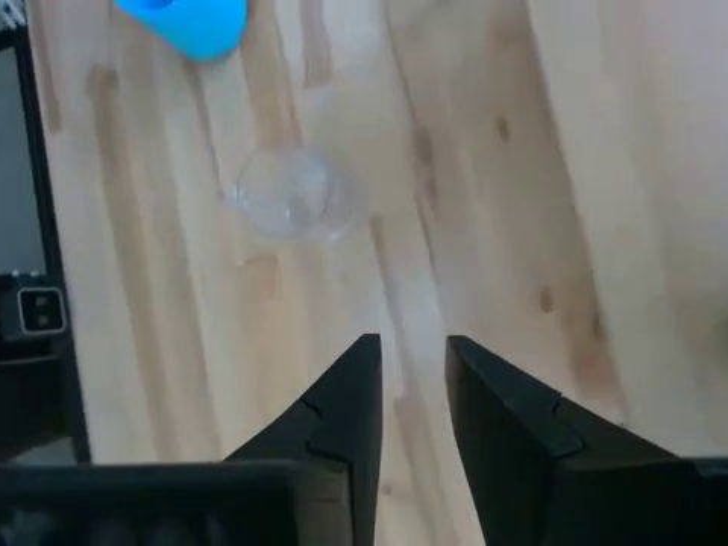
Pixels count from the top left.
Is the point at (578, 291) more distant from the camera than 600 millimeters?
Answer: nope
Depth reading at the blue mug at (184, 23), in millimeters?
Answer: approx. 416 millimeters
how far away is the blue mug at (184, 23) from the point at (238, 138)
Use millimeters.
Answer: approx. 104 millimeters
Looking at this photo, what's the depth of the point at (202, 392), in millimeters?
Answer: approx. 466 millimeters
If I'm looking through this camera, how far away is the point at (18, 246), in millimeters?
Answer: approx. 1522 millimeters
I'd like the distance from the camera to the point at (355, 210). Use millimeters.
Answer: approx. 439 millimeters
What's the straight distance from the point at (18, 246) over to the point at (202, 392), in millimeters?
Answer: approx. 1403 millimeters
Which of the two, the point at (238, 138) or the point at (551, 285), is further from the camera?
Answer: the point at (238, 138)
